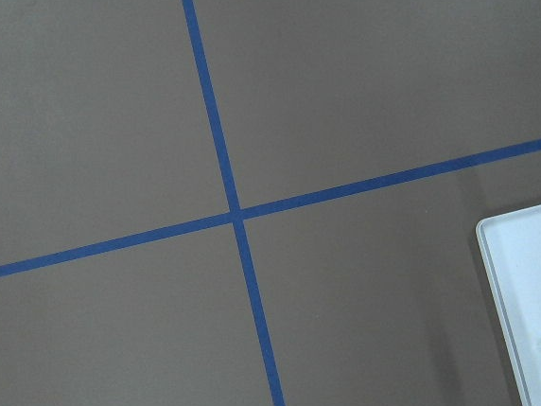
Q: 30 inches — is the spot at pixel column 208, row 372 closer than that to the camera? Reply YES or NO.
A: YES.
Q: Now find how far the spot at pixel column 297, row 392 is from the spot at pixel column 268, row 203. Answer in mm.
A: 173 millimeters.
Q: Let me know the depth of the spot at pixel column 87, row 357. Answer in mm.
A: 405 millimeters.
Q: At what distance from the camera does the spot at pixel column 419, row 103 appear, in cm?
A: 40.3 centimeters.
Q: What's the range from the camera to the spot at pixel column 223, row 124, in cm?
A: 41.1 centimeters.
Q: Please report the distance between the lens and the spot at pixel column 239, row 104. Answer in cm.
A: 41.1 centimeters.
